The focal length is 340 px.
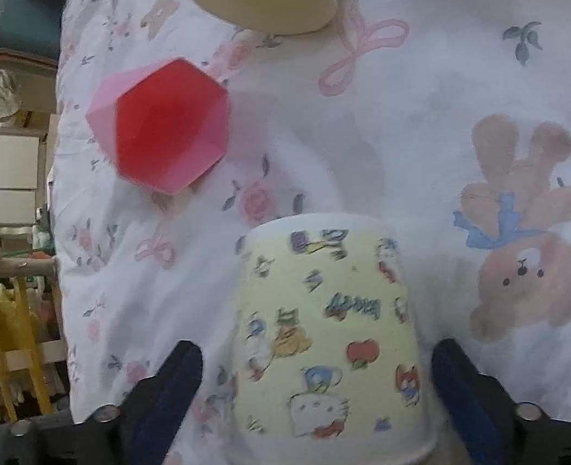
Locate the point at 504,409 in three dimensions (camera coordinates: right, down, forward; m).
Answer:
(0.056, 0.045, 0.064)

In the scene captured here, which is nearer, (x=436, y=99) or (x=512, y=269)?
(x=512, y=269)

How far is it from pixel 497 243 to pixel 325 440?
3.21 inches

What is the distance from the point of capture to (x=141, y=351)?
0.680 feet

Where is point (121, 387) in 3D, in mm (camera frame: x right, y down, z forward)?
(-129, 115, 217)

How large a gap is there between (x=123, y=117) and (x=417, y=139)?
12.3 centimetres

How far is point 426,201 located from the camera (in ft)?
0.37

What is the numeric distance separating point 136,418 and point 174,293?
0.12 m

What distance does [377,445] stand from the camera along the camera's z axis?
70 millimetres

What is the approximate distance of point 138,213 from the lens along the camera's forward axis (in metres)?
0.22

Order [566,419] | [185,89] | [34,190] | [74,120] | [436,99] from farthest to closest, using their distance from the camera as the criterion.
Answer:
[34,190] > [74,120] > [185,89] > [436,99] > [566,419]

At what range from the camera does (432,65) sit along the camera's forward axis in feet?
0.37

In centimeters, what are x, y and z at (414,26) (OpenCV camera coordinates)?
(5.2, -8.8, 11.5)

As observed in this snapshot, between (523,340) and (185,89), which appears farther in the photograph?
(185,89)

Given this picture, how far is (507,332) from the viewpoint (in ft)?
0.29

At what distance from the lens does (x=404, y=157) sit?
4.68 inches

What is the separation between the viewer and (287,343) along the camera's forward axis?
0.275 feet

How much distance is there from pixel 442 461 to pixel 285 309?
83 millimetres

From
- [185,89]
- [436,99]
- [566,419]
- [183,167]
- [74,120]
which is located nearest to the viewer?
[566,419]

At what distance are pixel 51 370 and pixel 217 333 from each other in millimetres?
1882

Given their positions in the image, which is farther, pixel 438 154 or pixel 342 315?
pixel 438 154

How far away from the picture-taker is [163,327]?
0.634ft

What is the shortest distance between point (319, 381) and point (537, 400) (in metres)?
0.08
